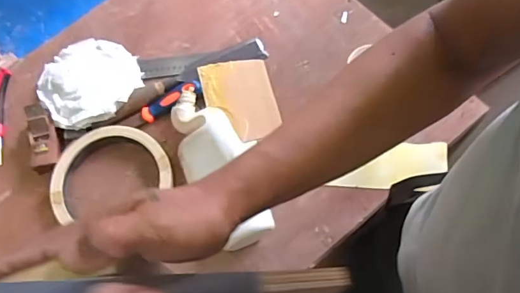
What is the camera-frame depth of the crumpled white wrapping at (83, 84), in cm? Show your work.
Edge pixels: (41, 105), (136, 58)
Real size parallel to the image plane: about 17.6 cm
Apparent size = sqrt((136 - 41)^2 + (105 - 58)^2) = 106 px
Focal length: about 430 px
Distance from the camera = focal length * real size / apparent size = 430 * 17.6 / 106 = 71.4 cm
